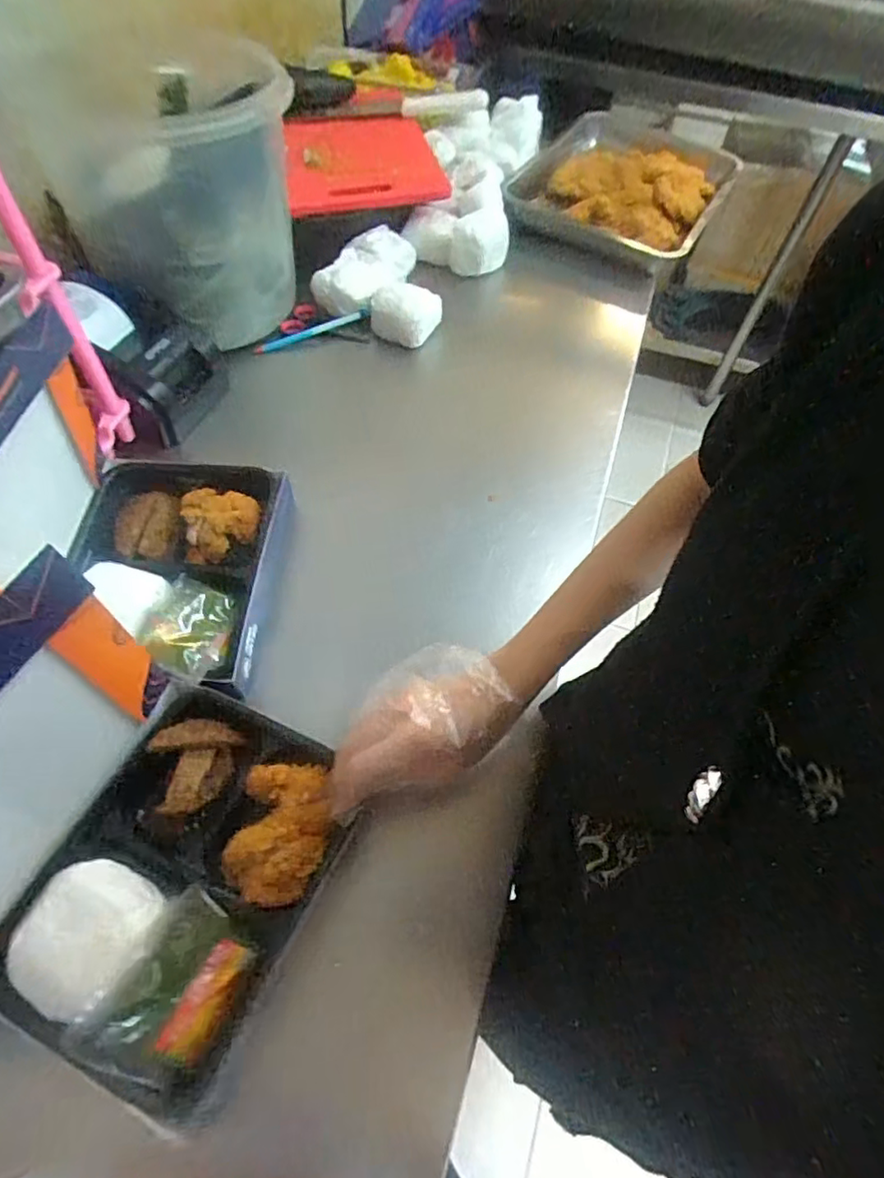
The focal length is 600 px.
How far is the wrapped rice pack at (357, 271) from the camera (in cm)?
79.0
